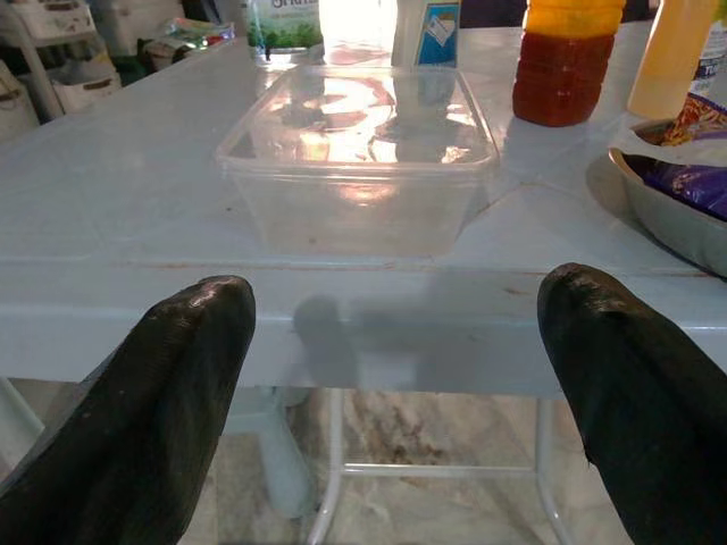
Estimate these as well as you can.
Is point (217, 359) more remote from the camera than point (424, 439)? -> no
What distance is point (364, 517) from the camera at? Report lengths in millimetres. Roughly is fine. -> ~842 millimeters
what depth is point (613, 241) at
Report lengths in millimetres. Roughly is fine. -> ~217 millimeters
